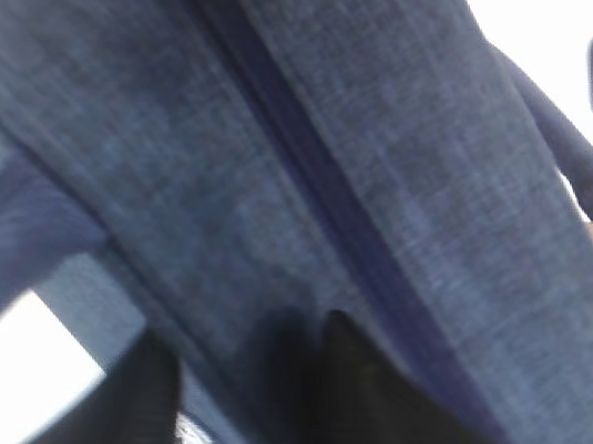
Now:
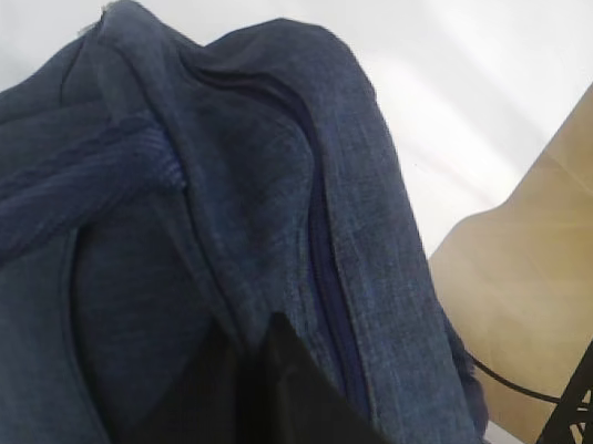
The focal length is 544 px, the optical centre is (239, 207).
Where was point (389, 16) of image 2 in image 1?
out of view
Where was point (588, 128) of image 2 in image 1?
out of view
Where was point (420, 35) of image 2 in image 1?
out of view
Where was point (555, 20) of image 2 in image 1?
out of view
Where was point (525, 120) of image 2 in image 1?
out of view
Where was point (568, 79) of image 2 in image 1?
out of view
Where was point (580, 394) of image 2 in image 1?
out of view
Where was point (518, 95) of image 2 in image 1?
out of view
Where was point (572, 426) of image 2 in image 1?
out of view
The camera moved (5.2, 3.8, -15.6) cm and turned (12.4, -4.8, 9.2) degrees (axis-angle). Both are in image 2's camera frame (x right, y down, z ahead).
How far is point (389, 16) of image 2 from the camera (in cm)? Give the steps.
Same point in image 1: out of view, so can't triangulate
Estimated depth: about 53.8 cm
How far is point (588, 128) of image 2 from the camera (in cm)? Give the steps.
Same point in image 1: out of view, so can't triangulate
Estimated depth: about 148.2 cm
